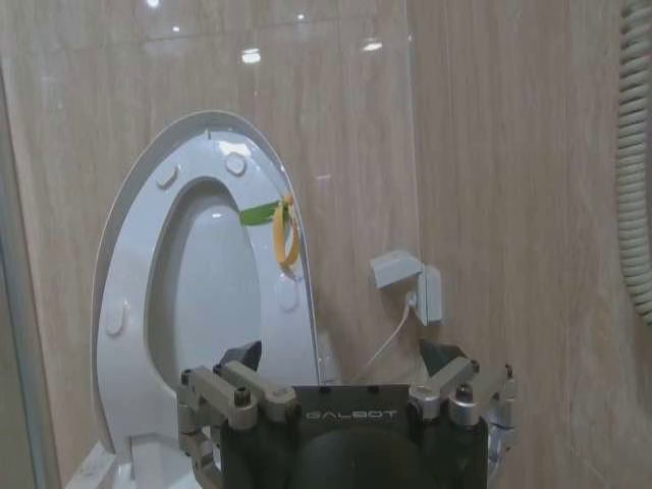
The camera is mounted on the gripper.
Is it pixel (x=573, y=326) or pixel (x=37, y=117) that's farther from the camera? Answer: pixel (x=37, y=117)
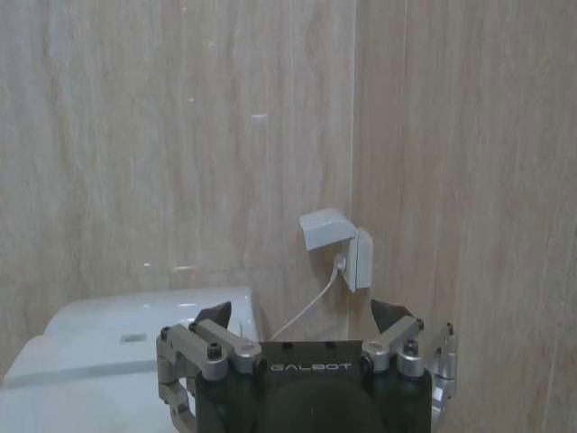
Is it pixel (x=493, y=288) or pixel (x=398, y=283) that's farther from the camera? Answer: pixel (x=398, y=283)
